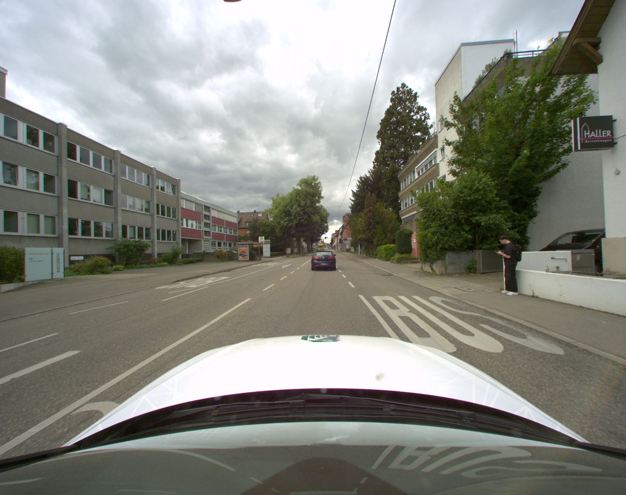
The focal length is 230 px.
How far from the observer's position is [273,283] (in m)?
10.4

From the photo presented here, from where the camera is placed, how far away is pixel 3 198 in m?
15.7

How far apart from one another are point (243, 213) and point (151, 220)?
156 ft

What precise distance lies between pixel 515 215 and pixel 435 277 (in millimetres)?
5392

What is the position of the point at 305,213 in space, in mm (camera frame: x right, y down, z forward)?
(-2686, -6921, 50972)

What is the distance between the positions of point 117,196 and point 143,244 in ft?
17.4

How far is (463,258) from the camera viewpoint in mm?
11494

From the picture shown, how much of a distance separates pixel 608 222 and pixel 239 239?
5933 centimetres

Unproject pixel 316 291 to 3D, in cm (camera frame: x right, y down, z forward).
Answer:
(-5, 154, 810)

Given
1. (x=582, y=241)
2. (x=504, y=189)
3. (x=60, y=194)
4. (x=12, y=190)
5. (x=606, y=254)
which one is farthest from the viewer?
(x=60, y=194)

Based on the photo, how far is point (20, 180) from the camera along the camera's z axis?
16687 mm

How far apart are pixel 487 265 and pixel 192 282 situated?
15.1 m

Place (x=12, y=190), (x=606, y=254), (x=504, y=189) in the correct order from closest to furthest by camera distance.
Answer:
(x=606, y=254) < (x=504, y=189) < (x=12, y=190)

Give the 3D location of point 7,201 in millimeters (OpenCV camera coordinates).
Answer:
(-21096, -3001, 15961)

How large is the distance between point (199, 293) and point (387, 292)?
22.5ft

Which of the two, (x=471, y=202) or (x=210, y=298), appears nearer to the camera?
(x=210, y=298)

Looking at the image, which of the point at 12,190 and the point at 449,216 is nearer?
the point at 449,216

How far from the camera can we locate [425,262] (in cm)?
1333

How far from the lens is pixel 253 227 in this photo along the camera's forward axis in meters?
56.8

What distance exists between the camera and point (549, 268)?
7124mm

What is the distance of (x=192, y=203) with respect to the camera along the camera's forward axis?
39.4 meters

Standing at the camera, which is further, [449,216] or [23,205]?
[23,205]

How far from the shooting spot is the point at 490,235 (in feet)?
36.8
